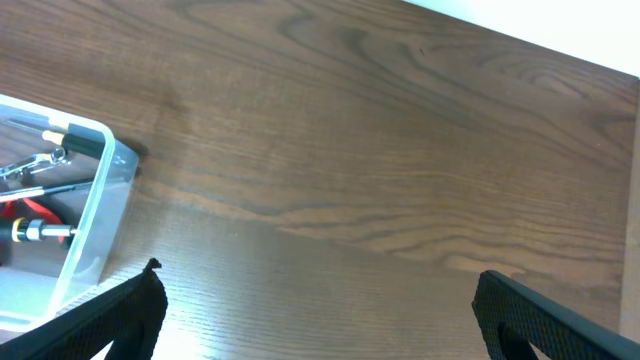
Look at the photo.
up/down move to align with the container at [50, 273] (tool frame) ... 17 centimeters down
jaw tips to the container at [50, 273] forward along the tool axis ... 21 centimeters
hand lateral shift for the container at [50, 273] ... 30 centimeters left
